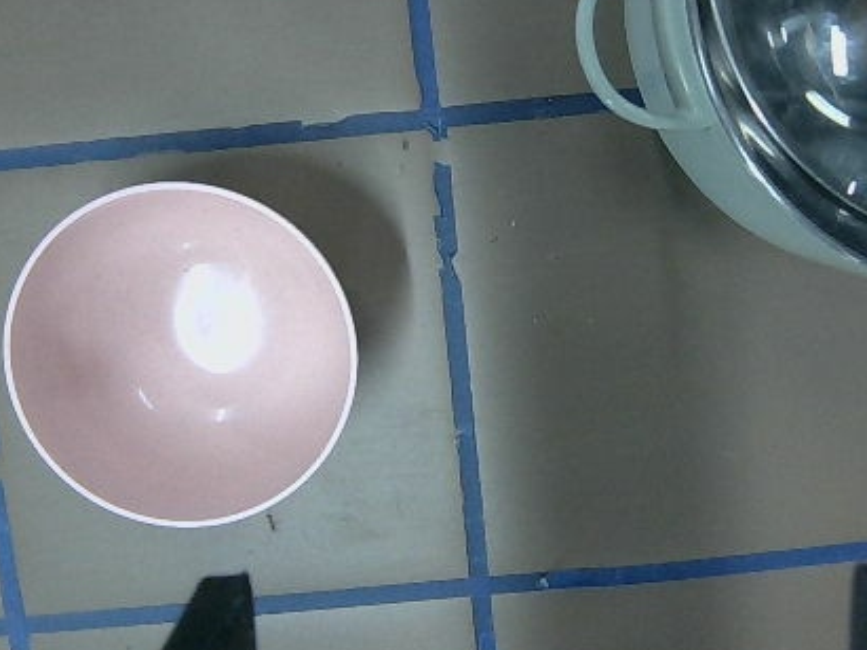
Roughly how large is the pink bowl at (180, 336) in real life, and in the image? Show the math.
True size ≈ 14.6 cm
Edges: (5, 355), (355, 355)
Size in pixels = 355 - 5 = 350 px
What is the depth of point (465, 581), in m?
0.494
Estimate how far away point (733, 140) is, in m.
0.332
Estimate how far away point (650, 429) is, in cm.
48.3
